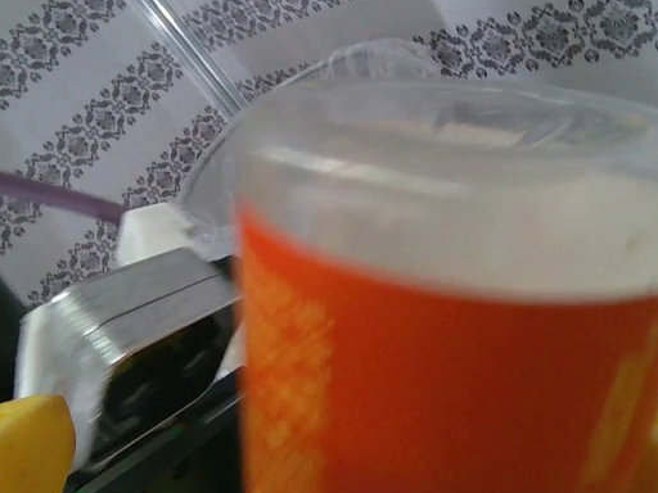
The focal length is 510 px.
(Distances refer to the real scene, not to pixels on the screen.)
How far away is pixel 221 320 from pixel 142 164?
0.765 metres

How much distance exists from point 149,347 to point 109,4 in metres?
0.814

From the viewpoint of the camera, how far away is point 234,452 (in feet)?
0.510

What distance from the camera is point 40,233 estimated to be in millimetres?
737

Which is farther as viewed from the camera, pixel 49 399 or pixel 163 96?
pixel 163 96

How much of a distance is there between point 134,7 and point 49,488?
85.3 cm

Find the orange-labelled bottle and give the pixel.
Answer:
(459,340)

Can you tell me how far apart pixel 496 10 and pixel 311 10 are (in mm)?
245

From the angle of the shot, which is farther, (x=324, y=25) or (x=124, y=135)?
(x=124, y=135)

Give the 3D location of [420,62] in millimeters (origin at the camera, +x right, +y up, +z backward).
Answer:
(85, 171, -463)

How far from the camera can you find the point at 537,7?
47.3 centimetres

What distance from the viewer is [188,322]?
0.116 m

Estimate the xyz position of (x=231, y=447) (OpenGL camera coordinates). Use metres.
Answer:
(-0.030, -0.062, -0.156)

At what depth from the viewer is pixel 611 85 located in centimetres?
49.5

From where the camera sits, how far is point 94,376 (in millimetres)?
108

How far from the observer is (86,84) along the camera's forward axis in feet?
2.464

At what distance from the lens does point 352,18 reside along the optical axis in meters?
0.609
